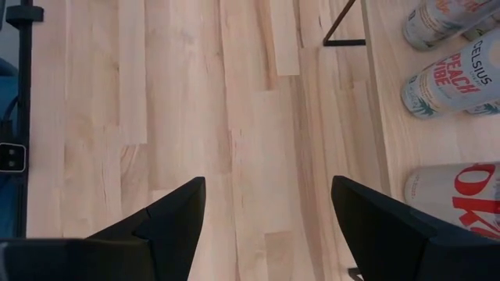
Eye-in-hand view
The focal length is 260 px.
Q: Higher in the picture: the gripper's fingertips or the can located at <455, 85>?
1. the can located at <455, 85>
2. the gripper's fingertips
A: 1
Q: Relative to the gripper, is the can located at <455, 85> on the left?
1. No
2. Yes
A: 1
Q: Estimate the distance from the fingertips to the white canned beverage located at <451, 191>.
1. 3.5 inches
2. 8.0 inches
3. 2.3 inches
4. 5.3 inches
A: 2
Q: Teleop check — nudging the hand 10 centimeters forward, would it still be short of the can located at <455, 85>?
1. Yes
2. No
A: 1
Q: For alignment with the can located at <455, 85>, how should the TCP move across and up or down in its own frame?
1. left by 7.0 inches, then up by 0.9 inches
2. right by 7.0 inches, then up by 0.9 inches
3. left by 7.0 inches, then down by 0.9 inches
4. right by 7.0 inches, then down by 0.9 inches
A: 2
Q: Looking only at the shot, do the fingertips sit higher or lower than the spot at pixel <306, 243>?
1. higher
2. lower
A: 1
